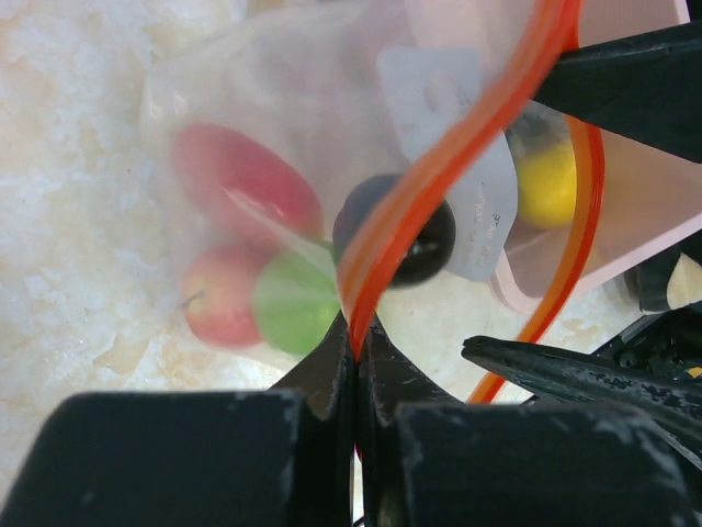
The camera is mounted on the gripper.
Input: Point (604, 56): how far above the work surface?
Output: 11.0 in
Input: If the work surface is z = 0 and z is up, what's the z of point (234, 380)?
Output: 0.0 in
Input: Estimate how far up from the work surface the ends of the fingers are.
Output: 9.0 in
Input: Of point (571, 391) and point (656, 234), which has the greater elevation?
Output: point (571, 391)
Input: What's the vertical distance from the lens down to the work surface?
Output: 14.6 in
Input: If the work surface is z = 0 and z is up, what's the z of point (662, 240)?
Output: 5.6 in
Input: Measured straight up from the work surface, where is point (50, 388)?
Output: 0.0 in
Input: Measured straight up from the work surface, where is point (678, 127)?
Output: 10.9 in
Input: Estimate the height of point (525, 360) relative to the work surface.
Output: 11.5 in
